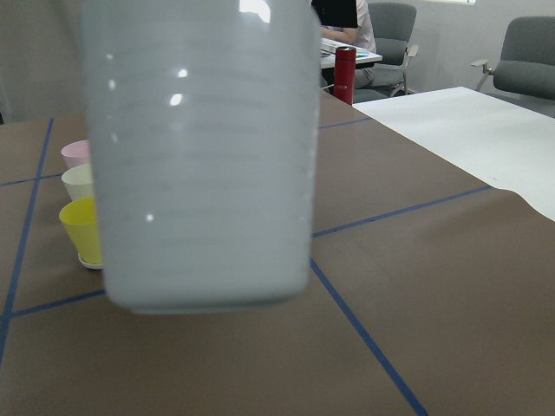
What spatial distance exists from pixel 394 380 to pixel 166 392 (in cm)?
23.5

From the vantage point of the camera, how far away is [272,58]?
137 millimetres

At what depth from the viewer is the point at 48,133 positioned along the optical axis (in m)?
1.049

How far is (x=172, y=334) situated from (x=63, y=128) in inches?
32.54

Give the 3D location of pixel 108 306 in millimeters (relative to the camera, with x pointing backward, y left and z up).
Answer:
(-517, 219, -129)

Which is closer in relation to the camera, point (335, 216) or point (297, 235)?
point (297, 235)

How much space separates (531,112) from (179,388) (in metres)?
1.436

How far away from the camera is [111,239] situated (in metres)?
0.140

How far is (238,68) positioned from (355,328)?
408 millimetres

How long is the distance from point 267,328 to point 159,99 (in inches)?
15.61

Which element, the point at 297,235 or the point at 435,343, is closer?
the point at 297,235

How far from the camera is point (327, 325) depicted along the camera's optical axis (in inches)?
18.89

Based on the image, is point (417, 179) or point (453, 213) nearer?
point (453, 213)

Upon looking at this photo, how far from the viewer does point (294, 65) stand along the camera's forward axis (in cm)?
14.4

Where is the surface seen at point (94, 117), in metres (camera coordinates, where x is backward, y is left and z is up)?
(-0.139, 0.064, 0.031)

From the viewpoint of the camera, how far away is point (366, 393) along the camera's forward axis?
0.405m

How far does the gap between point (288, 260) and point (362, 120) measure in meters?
0.971

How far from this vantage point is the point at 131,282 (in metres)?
0.135

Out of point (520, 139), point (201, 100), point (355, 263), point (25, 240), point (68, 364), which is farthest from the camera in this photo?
point (520, 139)

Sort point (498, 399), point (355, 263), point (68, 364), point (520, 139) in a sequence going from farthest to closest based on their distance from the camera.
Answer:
point (520, 139) > point (355, 263) > point (68, 364) > point (498, 399)

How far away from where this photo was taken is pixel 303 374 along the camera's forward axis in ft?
1.395

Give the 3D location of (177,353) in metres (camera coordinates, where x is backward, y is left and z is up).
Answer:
(-0.452, 0.114, -0.165)

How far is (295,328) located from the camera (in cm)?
47.9
